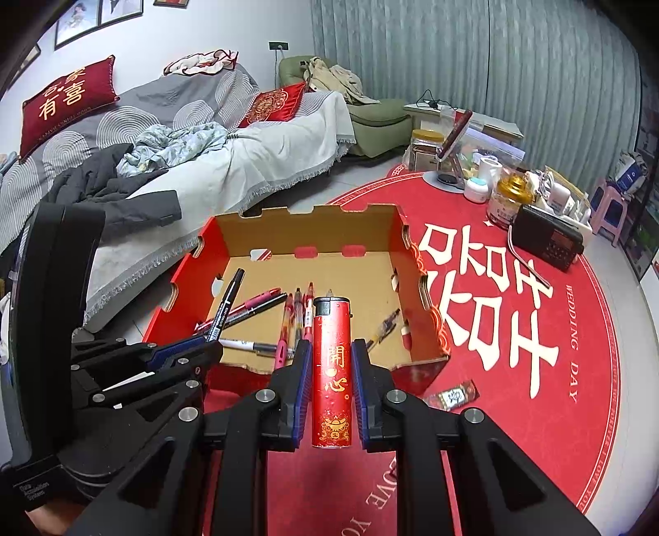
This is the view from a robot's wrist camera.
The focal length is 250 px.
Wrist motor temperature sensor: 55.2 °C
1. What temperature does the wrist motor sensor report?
55.2 °C
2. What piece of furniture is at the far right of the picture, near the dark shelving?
A small pink stool
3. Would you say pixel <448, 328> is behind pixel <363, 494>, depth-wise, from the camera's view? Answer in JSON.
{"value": true}
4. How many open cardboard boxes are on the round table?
There is one open box on the table.
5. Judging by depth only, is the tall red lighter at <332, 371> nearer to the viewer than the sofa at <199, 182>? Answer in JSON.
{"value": true}
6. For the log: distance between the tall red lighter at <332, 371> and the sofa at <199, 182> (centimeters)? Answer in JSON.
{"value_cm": 96.6}
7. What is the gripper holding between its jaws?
It is holding a red lighter with gold decoration.
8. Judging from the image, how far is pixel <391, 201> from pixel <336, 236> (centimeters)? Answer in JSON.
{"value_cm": 22.6}
